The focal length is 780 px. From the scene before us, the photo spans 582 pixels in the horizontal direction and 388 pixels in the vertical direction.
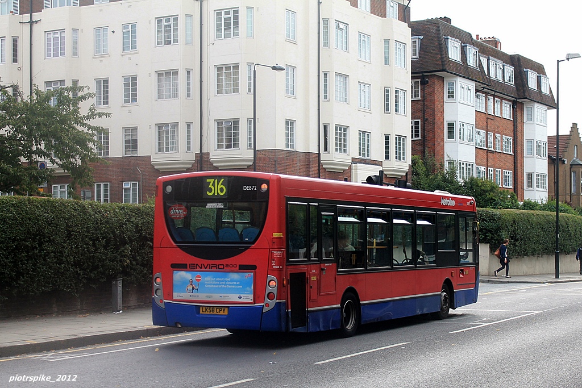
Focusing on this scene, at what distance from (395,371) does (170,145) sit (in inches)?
1229

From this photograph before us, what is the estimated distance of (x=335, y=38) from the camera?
138 feet

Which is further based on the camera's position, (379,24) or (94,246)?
(379,24)

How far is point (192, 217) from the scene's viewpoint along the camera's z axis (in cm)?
1308

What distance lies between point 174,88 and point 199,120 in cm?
220

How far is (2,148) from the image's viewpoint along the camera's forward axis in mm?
30250

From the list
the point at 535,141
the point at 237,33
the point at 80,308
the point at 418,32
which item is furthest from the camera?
the point at 535,141

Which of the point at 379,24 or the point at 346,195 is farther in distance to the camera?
the point at 379,24

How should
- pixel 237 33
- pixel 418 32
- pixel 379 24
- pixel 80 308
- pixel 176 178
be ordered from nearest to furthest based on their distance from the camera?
pixel 176 178 → pixel 80 308 → pixel 237 33 → pixel 379 24 → pixel 418 32

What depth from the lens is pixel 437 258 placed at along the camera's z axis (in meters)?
17.7

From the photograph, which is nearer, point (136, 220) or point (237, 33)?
point (136, 220)

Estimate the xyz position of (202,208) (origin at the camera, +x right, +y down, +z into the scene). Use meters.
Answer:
(-1.48, 0.25, 13.04)

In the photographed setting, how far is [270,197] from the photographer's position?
1241 centimetres

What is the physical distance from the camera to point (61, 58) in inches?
1672

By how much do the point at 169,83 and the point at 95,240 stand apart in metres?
23.4

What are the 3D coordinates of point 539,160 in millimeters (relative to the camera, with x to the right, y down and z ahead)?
(21732, -2931, 68562)

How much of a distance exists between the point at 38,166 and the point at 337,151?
15.5 metres

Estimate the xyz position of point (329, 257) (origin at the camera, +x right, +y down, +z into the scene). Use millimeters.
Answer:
(667, 1096, 13633)

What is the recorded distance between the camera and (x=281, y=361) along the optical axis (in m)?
11.4

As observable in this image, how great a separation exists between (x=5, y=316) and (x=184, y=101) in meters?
25.1

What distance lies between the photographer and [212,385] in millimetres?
9312

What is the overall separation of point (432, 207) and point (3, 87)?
19.1 meters

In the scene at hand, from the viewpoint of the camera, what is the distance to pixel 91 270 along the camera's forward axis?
18.1 meters
